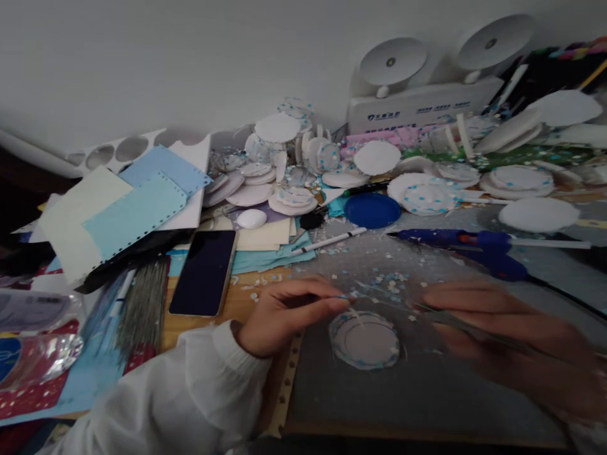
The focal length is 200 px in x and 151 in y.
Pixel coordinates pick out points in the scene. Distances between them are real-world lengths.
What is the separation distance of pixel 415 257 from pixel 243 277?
0.790 ft

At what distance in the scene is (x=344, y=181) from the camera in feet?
1.164

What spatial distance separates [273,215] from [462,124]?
11.95 inches

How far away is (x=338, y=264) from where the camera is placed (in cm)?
28.5

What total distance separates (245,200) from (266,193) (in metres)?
0.047

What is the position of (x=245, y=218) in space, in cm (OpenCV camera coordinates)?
(-9.6, -2.1, 32.3)

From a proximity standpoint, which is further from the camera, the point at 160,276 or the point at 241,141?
the point at 241,141

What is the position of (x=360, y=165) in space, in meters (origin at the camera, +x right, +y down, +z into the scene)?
(0.088, -0.130, 0.323)

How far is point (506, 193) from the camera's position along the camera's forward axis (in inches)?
12.85

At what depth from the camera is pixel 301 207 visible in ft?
1.040

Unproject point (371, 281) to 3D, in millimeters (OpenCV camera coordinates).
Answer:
(87, 92, 267)

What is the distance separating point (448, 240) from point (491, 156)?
0.797 ft

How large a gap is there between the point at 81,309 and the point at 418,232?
49.5 cm

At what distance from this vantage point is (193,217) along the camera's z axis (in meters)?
0.294

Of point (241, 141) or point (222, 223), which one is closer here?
point (222, 223)

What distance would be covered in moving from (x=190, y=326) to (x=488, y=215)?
467mm

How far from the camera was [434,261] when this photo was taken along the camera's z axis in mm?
277

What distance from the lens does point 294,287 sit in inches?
7.55

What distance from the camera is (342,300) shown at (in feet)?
0.565

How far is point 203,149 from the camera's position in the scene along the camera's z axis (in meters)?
0.341
